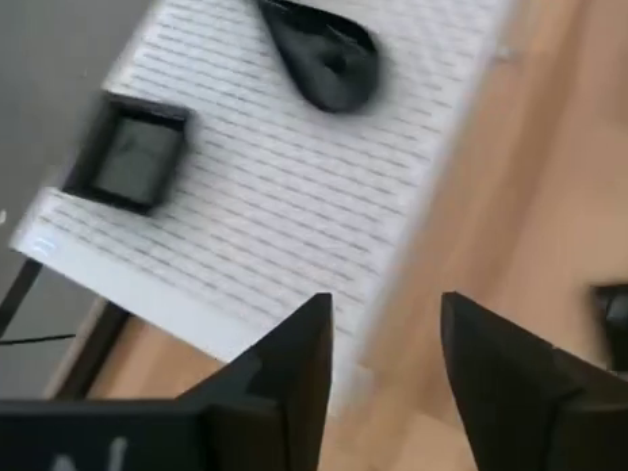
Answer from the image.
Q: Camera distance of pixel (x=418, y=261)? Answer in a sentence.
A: Along the camera's viewing axis, pixel (x=418, y=261) is 34 cm out.
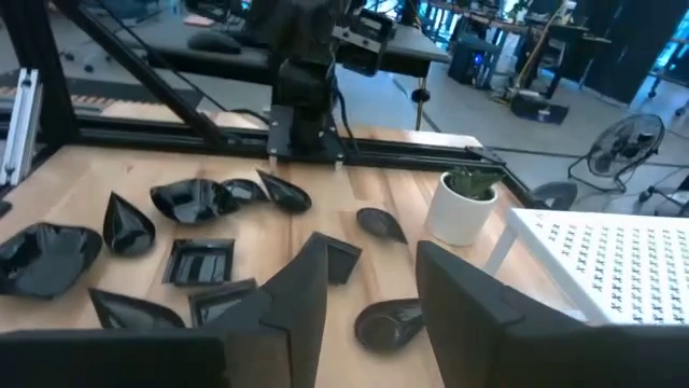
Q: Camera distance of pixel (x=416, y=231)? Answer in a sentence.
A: Along the camera's viewing axis, pixel (x=416, y=231) is 48 cm out.
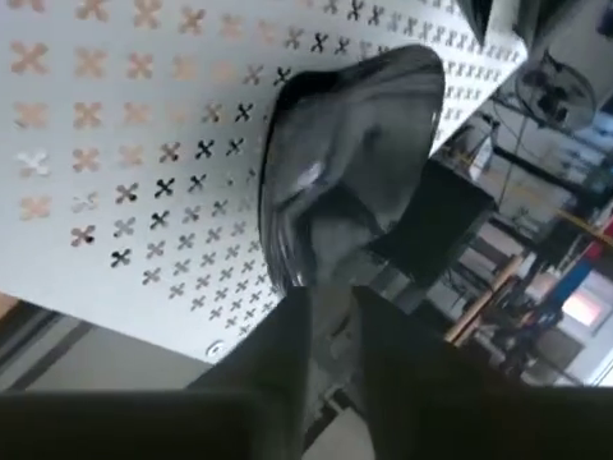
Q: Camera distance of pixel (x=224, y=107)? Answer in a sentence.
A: Along the camera's viewing axis, pixel (x=224, y=107) is 12 cm out.
